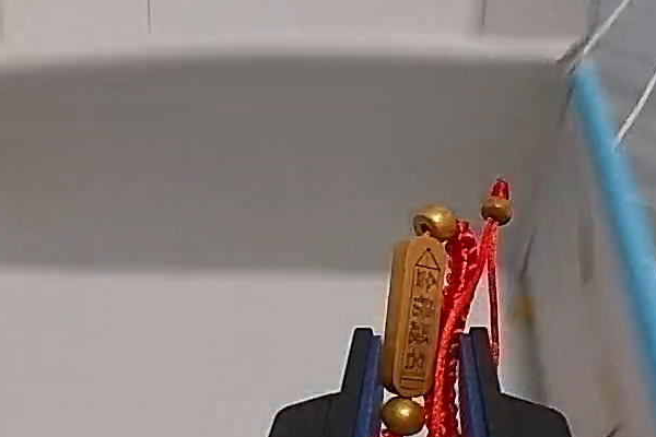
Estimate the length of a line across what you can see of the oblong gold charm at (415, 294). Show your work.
True size: about 3.1 cm
Endpoints: (402, 396), (423, 233)
Size in pixels = sqrt((423 - 402)^2 + (396 - 233)^2) = 164 px
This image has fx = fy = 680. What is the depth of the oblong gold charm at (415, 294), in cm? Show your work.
Distance from the camera = focal length * true size / size in pixels = 680 * 3.1 / 164 = 12.9 cm
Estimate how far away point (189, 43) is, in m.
0.21
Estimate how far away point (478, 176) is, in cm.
25.6
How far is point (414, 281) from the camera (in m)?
0.12
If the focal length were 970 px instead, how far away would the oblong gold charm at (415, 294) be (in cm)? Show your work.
Distance from the camera = focal length * true size / size in pixels = 970 * 3.1 / 164 = 18.3 cm
